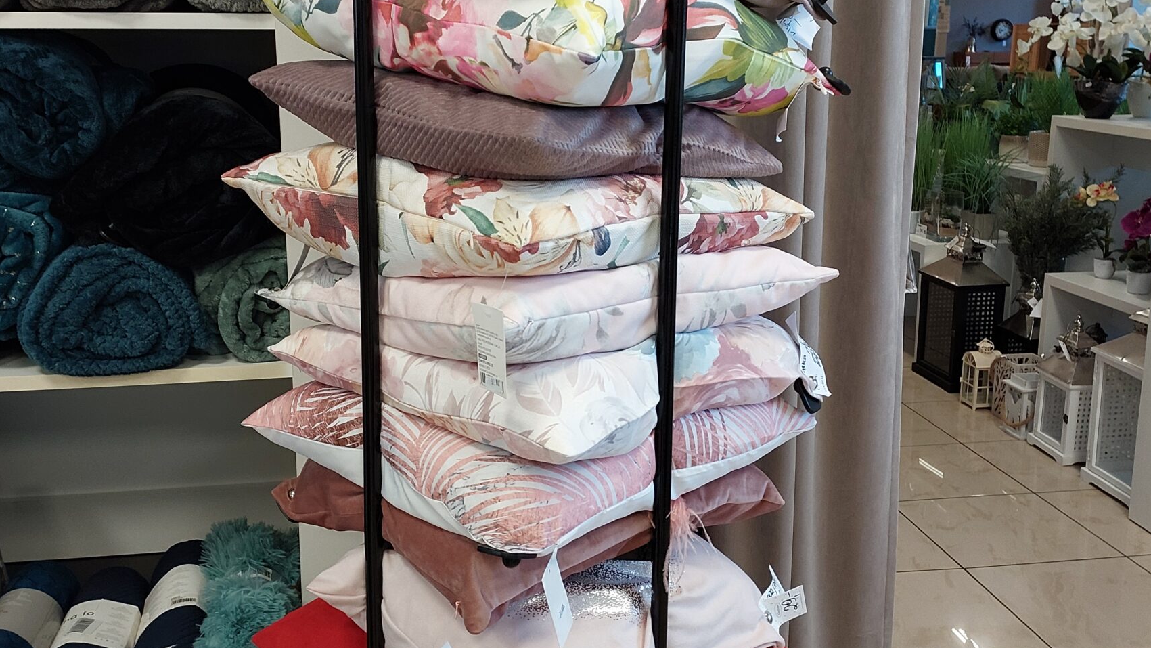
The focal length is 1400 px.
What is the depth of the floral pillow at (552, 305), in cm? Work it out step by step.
Edge pixels: (269, 294), (828, 280)
Actual span ~ 56.4 cm
Span in pixels = sqrt((828 - 269)**2 + (294 - 280)**2) = 559 px
Depth = focal length * actual span / span in pixels = 1400 * 56.4 / 559 = 141.3 cm
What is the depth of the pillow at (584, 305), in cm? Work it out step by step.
Edge pixels: (266, 298), (826, 281)
Actual span ~ 56.5 cm
Span in pixels = sqrt((826 - 266)**2 + (298 - 281)**2) = 560 px
Depth = focal length * actual span / span in pixels = 1400 * 56.5 / 560 = 141.2 cm
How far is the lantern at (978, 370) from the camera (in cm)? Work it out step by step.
Edge pixels: (986, 338), (971, 408)
Actual span ~ 23.7 cm
Span in pixels = sqrt((986 - 971)**2 + (408 - 338)**2) = 72 px
Depth = focal length * actual span / span in pixels = 1400 * 23.7 / 72 = 460.8 cm
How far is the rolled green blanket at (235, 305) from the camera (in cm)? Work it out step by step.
Edge pixels: (265, 240), (265, 361)
Actual span ~ 15.1 cm
Span in pixels = 361 - 240 = 121 px
Depth = focal length * actual span / span in pixels = 1400 * 15.1 / 121 = 174.7 cm
